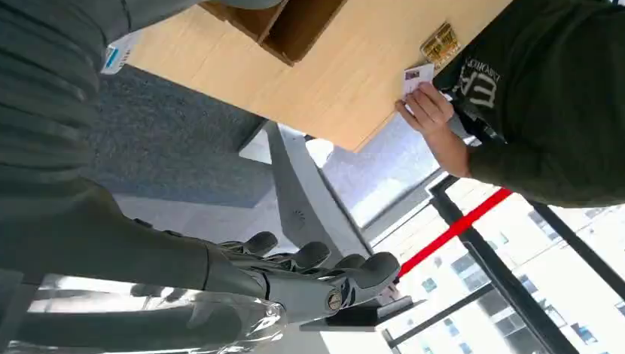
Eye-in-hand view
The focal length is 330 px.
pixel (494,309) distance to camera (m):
2.95
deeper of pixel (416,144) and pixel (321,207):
pixel (416,144)
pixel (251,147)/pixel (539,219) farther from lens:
pixel (539,219)
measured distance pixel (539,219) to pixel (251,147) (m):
2.65
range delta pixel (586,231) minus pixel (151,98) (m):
1.41
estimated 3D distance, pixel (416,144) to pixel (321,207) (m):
1.45
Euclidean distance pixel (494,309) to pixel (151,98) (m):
3.23
